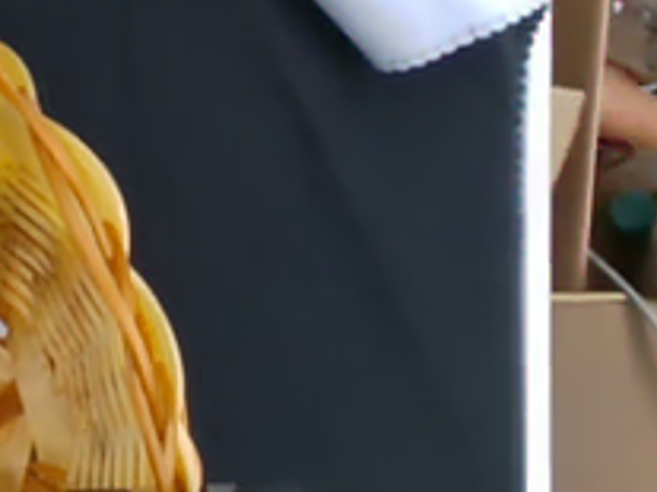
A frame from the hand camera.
farther from camera: pixel [201, 423] than pixel [576, 341]?
no
distance from camera to pixel [411, 49]?
about 62.7 cm
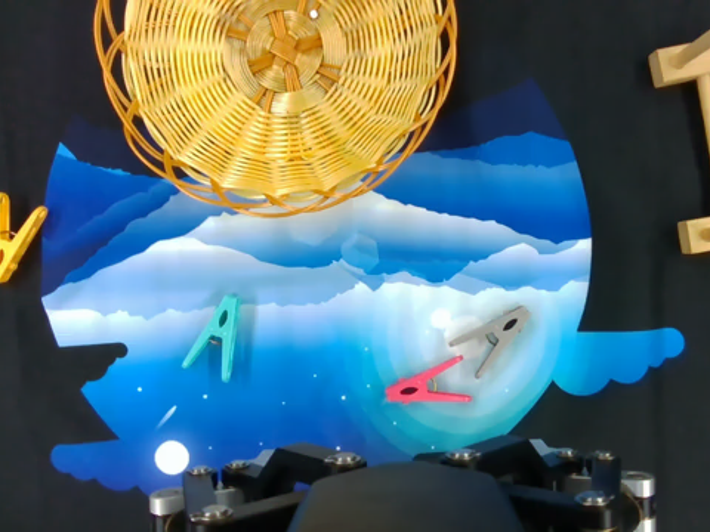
distance from camera to pixel [314, 25]?
about 43.7 cm
